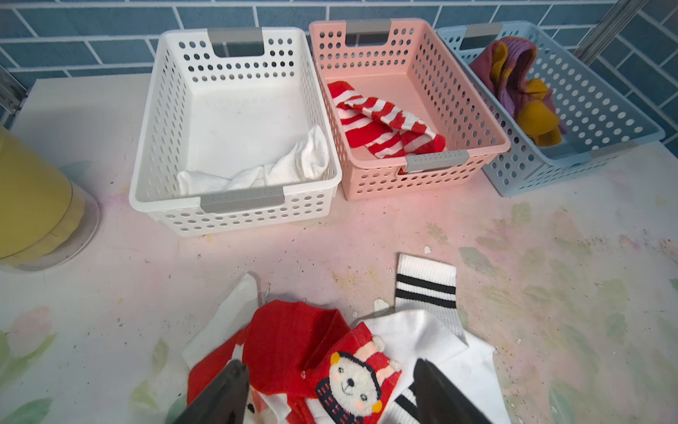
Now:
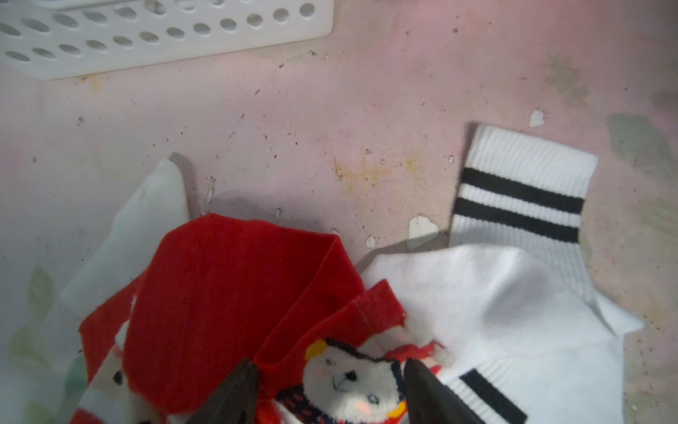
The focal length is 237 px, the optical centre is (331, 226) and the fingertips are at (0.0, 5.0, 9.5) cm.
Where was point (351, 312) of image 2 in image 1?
[349, 336]
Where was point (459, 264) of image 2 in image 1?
[400, 321]
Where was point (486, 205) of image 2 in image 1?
[410, 291]
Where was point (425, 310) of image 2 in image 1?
[387, 346]
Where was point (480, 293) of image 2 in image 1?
[412, 335]
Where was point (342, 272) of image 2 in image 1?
[342, 327]
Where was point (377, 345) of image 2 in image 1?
[364, 354]
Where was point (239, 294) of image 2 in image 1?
[295, 336]
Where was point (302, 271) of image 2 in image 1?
[323, 326]
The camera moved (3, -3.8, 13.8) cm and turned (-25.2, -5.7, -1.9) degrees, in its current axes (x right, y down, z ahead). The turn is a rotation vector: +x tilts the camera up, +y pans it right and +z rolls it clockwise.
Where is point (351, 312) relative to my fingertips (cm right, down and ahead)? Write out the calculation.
Same point in image 1: (349, 336)
Lens distortion: small, but non-square pixels can throw off triangulation
Depth by eye: about 9.3 cm
Right of the camera: about 0.8 cm
Down from the camera: about 3.1 cm
From the fingertips = (right, down, depth) - fingertips = (0.8, 3.1, 9.3) - (0.0, 5.0, 9.5) = (0.8, -1.9, -0.2) cm
Would the fingertips close on that exact spot? maybe
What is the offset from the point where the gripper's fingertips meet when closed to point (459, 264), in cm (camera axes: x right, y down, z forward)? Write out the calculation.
Same point in image 1: (400, 321)
Lens distortion: small, but non-square pixels can throw off triangulation
Depth by eye: about 13.5 cm
Right of the camera: about 7.3 cm
Down from the camera: about 2.0 cm
From the fingertips = (right, down, depth) - fingertips = (7.3, 2.0, 13.5) - (0.0, 5.0, 9.5) = (7.3, -3.0, 4.0) cm
Would the fingertips close on that exact spot? no
